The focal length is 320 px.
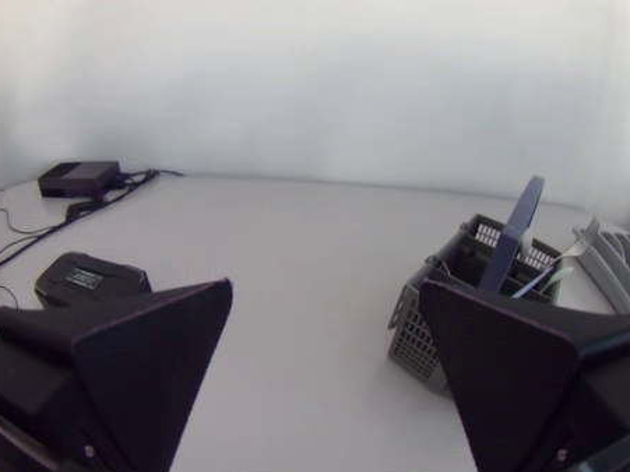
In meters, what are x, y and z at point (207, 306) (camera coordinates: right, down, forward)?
(-0.033, 0.022, 0.091)

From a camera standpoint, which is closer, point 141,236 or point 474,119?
point 141,236

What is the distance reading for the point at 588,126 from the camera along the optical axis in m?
0.628

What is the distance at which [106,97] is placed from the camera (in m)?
0.650

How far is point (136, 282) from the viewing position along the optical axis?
361 mm

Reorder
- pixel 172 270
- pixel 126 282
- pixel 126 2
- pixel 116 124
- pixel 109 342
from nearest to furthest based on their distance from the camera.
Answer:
1. pixel 109 342
2. pixel 126 282
3. pixel 172 270
4. pixel 126 2
5. pixel 116 124

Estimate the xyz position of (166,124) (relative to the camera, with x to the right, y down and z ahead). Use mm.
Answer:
(-374, -272, 698)

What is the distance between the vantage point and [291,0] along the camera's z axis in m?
0.538

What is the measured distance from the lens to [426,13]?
535 mm

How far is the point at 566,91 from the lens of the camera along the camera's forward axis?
0.586 m

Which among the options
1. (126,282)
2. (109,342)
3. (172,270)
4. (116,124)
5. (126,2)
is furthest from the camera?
(116,124)

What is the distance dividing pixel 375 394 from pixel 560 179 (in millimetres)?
856

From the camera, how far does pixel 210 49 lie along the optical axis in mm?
599

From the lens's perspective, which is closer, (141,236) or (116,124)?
(141,236)

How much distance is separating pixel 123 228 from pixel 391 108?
0.631 m

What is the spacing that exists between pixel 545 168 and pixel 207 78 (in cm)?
92.7

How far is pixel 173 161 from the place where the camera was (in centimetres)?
75.2

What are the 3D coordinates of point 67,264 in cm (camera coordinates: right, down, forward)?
(-36.6, 4.9, 36.4)

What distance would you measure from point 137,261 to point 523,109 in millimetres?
916

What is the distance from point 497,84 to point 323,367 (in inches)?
28.42

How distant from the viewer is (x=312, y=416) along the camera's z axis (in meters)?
0.288

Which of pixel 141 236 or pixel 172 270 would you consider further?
pixel 141 236

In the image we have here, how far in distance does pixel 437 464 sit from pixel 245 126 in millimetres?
728
